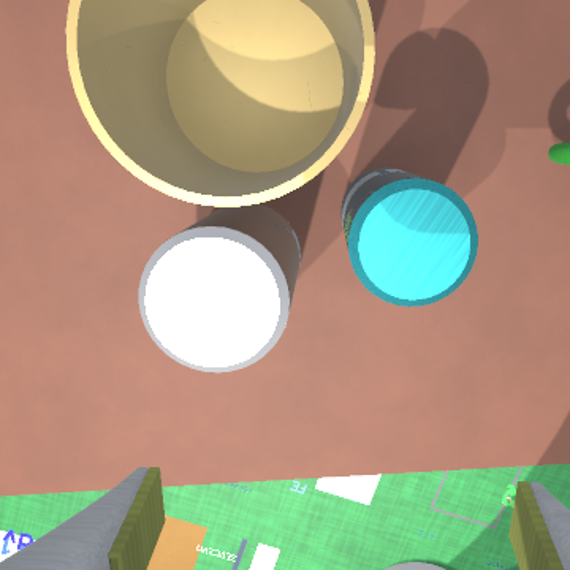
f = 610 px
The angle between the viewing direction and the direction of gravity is 13°.
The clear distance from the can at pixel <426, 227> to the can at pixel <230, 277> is 1.1 inches.
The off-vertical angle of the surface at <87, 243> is 90°.
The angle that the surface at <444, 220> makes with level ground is 0°.
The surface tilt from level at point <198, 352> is 0°.
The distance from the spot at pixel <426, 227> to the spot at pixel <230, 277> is 3.4 inches.
